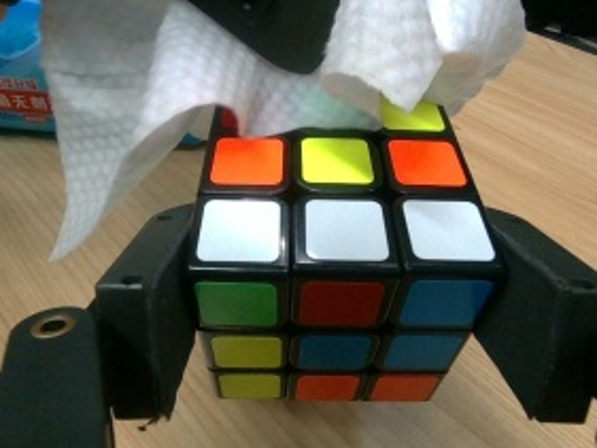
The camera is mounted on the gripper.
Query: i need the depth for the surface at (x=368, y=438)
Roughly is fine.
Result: That's 6 in.
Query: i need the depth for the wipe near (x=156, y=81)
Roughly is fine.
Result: That's 4 in.
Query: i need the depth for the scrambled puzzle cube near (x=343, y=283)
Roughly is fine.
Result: That's 3 in.
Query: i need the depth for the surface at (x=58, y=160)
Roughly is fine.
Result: That's 10 in.
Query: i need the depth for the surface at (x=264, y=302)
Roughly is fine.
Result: That's 3 in.
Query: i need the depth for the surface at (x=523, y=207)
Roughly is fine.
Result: That's 10 in.
